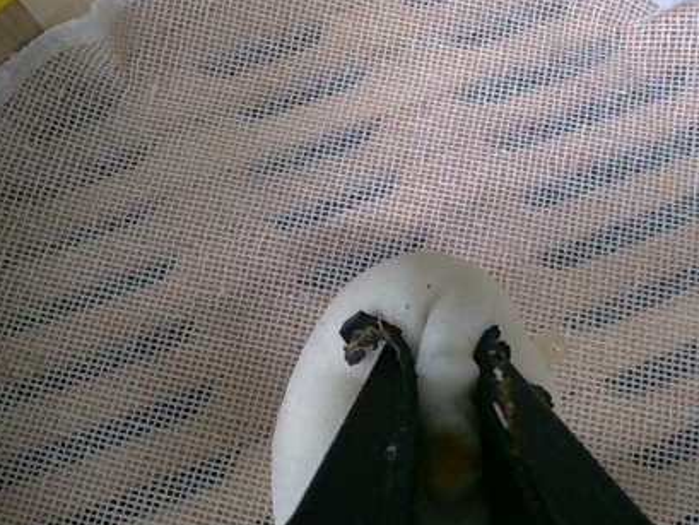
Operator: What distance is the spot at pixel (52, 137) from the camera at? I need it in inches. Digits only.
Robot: 5.5
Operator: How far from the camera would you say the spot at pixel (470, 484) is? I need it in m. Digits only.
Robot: 0.081
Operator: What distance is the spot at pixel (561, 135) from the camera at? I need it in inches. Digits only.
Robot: 5.6
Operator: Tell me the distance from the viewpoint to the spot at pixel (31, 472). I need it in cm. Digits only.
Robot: 12.8
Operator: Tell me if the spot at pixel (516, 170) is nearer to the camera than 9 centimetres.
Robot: no
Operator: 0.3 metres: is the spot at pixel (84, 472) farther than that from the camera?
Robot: no
